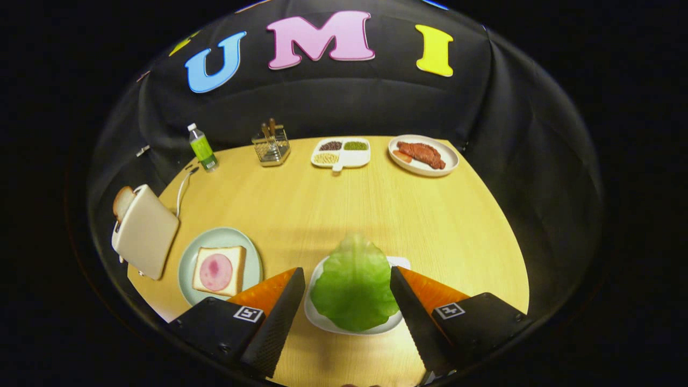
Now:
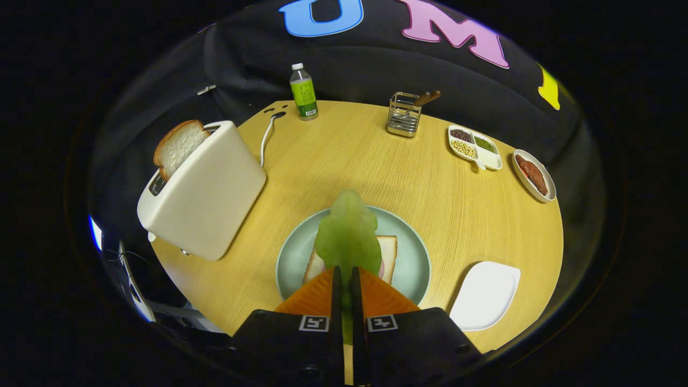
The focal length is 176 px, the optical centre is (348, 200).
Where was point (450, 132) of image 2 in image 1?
[318, 147]
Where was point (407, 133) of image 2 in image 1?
[276, 162]
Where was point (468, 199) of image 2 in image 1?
[321, 203]
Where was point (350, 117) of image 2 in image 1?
[239, 161]
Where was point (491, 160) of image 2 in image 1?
[358, 158]
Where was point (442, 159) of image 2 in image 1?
[303, 175]
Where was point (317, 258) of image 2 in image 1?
[196, 272]
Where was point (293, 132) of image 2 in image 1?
[199, 184]
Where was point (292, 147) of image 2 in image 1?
[197, 196]
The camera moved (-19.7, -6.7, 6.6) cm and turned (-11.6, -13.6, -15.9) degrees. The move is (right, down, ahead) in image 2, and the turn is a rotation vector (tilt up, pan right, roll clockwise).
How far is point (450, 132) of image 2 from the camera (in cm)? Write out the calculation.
Match in image 1: (318, 147)
Lens distortion: too large to triangulate
Depth by eye ~ 40.8 cm
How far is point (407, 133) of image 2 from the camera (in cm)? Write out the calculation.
Match in image 1: (276, 162)
Lens distortion: too large to triangulate
Depth by eye ~ 39.7 cm
